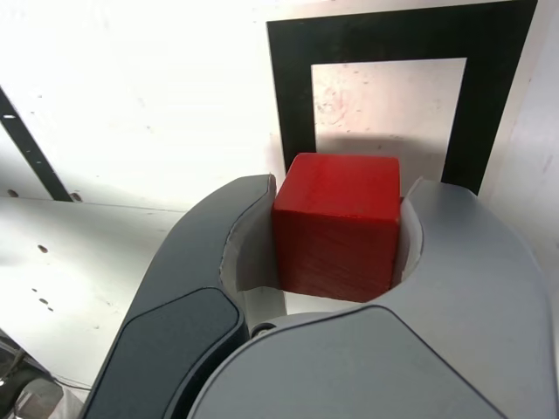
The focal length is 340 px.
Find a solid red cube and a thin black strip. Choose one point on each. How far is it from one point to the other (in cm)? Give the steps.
Solid red cube: at (336, 205), depth: about 10.7 cm
Thin black strip: at (28, 150), depth: about 23.2 cm
Difference in the image plane: about 19.3 cm
Depth difference = 23.2 - 10.7 = 12.5 cm
Straight-line distance = sqrt(difference in the image plane^2 + depth difference^2) = sqrt(19.3^2 + 12.5^2) = 23.0 cm
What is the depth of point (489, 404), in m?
0.047
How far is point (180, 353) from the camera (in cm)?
6.3
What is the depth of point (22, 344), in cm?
52.4
